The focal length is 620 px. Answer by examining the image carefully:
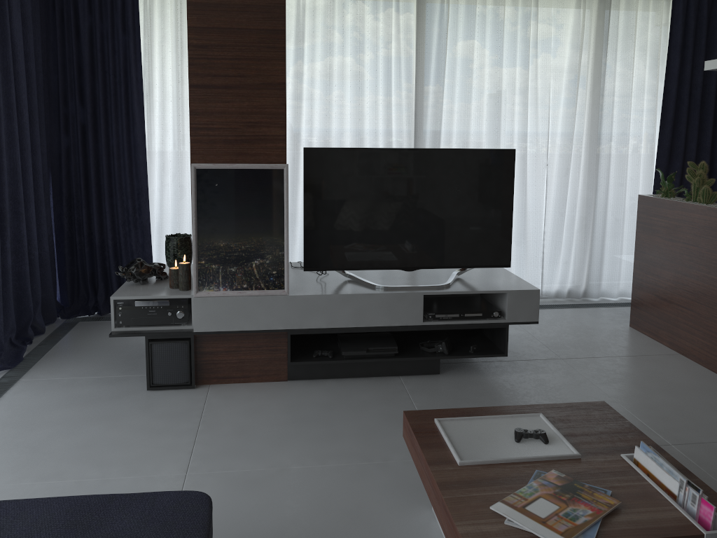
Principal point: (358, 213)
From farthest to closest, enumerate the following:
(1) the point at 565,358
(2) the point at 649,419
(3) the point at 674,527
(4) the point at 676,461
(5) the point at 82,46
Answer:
(5) the point at 82,46 > (1) the point at 565,358 > (2) the point at 649,419 > (4) the point at 676,461 > (3) the point at 674,527

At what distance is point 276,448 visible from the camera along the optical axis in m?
2.70

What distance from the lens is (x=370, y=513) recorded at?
2247 mm

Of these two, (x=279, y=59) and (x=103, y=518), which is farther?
(x=279, y=59)

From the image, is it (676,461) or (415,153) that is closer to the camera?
(676,461)

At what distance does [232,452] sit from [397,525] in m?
0.84

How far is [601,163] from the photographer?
5106mm

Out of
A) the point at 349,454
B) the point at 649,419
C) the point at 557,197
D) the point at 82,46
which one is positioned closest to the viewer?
the point at 349,454

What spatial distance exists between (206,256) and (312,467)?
1.25m

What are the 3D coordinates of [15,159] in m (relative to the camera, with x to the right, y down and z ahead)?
(-2.09, -0.33, 3.78)

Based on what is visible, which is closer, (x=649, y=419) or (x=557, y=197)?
(x=649, y=419)

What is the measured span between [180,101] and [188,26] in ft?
5.00

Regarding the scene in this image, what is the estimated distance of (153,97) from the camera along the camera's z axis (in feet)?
15.1

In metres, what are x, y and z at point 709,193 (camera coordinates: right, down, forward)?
(2.13, -0.12, 3.76)

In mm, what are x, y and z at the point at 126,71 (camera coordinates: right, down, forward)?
(-1680, -1027, 4477)

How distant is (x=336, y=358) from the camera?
11.3 ft

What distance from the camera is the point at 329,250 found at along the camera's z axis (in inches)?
139

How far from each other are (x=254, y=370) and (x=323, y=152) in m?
1.27

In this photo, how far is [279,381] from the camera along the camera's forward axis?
343 centimetres

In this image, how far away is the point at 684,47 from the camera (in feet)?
16.5

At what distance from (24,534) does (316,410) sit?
1608mm

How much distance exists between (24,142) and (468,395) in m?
3.11

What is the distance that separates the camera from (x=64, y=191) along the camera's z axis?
14.7 ft
